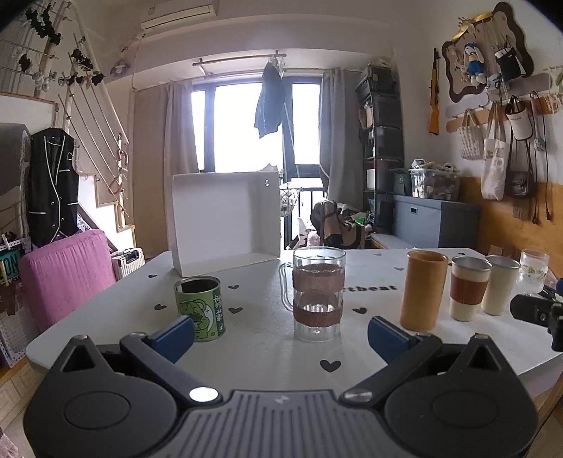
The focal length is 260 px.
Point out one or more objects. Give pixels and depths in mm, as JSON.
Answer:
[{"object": "green tin cup", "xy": [201, 308], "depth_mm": 360}, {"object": "white table", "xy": [260, 348], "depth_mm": 358}, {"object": "pink chair", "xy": [67, 271], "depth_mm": 1080}, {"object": "white open box", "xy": [225, 218], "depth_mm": 762}, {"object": "orange tumbler", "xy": [423, 290], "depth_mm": 353}, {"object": "brown sleeve", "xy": [469, 292], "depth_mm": 356}]

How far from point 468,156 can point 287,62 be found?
1933mm

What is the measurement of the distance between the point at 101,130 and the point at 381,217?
2434mm

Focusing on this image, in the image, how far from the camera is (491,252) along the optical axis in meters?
1.082

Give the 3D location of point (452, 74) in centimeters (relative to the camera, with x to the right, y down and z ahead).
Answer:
(133.9, -141.7, 134.1)

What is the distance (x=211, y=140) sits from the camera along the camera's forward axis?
2.665m

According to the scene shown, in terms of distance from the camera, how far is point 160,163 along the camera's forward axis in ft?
8.379

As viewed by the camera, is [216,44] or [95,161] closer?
[95,161]

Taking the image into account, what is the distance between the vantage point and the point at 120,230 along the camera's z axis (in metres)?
1.895

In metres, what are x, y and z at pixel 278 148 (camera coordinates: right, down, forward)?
(-0.028, -1.174, 2.693)

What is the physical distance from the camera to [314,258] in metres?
0.357

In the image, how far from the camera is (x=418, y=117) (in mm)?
1856

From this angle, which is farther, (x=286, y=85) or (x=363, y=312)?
(x=286, y=85)

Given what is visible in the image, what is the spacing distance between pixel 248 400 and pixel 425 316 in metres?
0.389

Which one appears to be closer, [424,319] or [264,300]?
[424,319]

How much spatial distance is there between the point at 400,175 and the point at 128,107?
9.752ft

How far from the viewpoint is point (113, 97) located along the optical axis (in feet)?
6.596

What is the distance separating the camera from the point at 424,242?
5.240ft
